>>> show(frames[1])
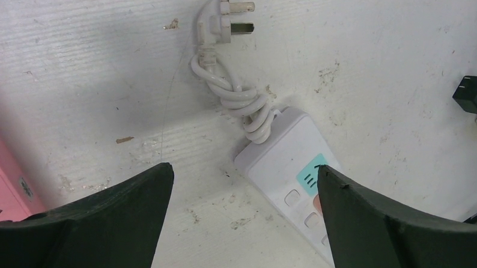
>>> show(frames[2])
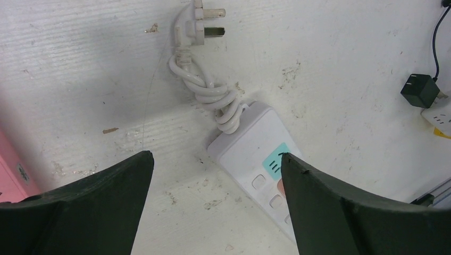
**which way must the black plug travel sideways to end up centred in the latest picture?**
left

